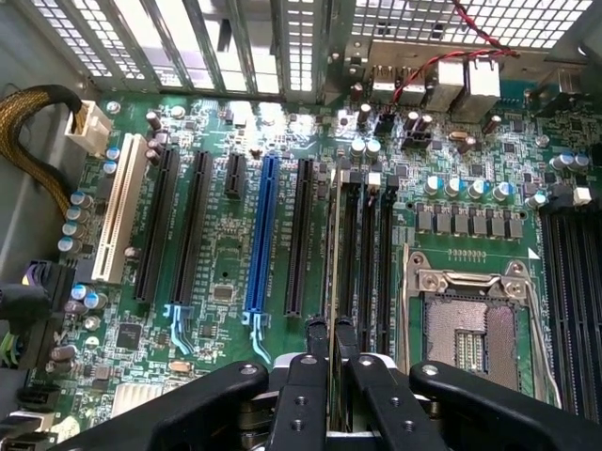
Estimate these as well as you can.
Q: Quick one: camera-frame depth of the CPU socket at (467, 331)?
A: 0.197 meters
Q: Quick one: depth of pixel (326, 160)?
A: 0.225 meters
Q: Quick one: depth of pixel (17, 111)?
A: 0.158 meters
